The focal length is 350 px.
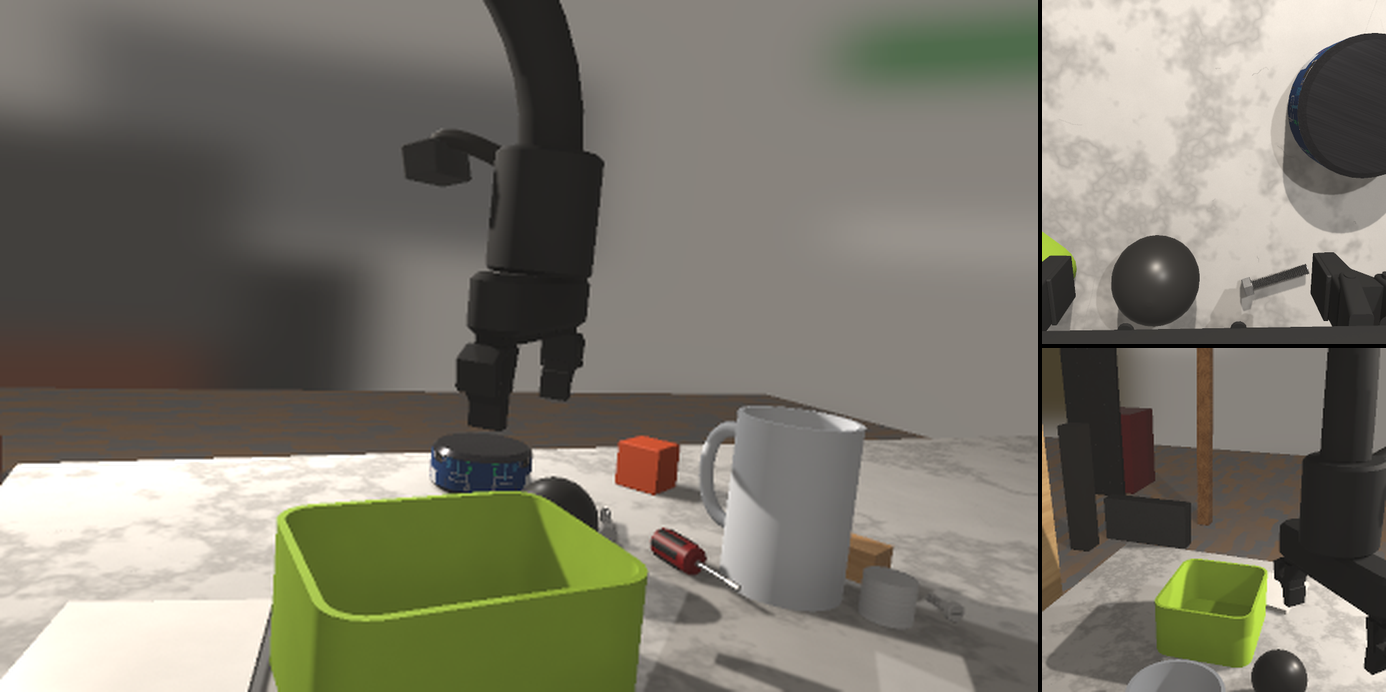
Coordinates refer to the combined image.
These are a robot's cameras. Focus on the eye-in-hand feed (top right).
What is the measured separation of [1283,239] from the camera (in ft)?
0.83

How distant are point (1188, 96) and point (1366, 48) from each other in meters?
0.11

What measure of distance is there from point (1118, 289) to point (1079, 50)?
152mm

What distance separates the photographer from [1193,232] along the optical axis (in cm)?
25.2

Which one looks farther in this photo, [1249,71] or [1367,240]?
[1367,240]

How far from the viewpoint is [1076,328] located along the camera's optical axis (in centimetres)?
26.7

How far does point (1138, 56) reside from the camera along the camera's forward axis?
0.741 ft

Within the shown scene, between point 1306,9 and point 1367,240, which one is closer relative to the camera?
point 1306,9

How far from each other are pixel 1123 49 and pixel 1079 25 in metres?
0.03

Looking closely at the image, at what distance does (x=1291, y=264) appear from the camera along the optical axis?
0.848ft

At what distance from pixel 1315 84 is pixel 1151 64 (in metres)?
0.10

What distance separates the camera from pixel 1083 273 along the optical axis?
0.26 m

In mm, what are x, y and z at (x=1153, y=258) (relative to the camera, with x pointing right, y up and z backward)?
(-36, -51, -207)

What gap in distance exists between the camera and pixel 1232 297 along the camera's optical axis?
264 millimetres

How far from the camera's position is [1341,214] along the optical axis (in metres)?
0.25

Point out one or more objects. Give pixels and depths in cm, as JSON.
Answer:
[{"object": "bolt", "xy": [1273, 279], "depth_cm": 25.1}, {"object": "ball", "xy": [1155, 280], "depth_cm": 20.1}, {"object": "can", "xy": [1364, 105], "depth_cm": 20.0}]

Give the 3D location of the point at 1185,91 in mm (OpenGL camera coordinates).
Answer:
(-19, 54, -231)
